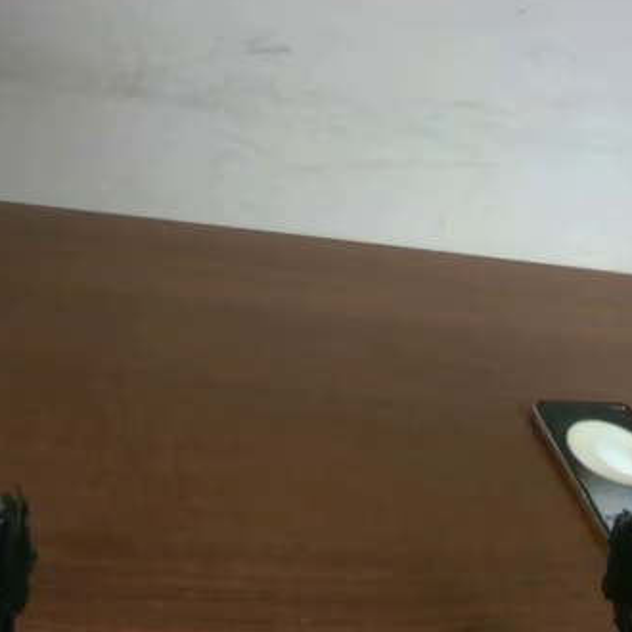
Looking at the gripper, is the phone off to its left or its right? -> right
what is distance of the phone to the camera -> 37.7 cm
